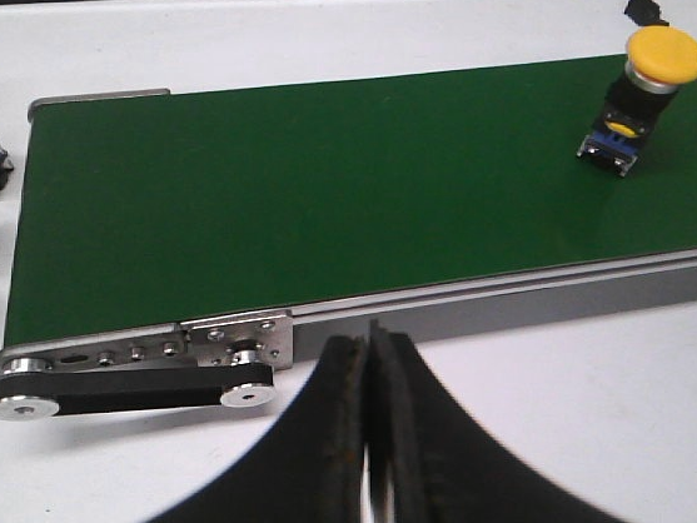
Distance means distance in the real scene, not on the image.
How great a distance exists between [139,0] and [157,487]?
0.39 metres

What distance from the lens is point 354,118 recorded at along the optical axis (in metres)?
0.36

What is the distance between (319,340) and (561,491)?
273 millimetres

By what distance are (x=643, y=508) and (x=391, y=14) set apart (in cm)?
40.9

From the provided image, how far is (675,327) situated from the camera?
380mm

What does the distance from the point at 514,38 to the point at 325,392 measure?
487mm

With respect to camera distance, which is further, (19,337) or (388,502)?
(19,337)

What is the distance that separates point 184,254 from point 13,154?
198mm

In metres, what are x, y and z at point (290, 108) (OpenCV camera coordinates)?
(-0.034, -0.092, 0.364)

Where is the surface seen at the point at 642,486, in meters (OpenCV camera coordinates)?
(0.157, 0.119, 0.331)

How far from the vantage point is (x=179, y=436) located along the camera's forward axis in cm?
33.4

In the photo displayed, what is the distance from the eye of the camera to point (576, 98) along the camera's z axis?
1.242 feet

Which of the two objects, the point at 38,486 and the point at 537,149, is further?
the point at 537,149

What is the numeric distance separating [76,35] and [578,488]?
47.4 centimetres

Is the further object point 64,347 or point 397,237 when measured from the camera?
point 397,237

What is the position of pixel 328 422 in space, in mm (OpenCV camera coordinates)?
(-3, 22, 86)

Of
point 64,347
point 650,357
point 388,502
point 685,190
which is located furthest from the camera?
point 650,357

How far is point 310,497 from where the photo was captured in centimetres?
6.8

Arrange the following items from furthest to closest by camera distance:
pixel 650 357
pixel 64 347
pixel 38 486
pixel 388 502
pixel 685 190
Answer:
1. pixel 650 357
2. pixel 685 190
3. pixel 38 486
4. pixel 64 347
5. pixel 388 502

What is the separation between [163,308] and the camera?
293mm

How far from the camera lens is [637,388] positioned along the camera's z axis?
0.36m

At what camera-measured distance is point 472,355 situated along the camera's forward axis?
365mm

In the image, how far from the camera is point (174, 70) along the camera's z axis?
1.546 ft
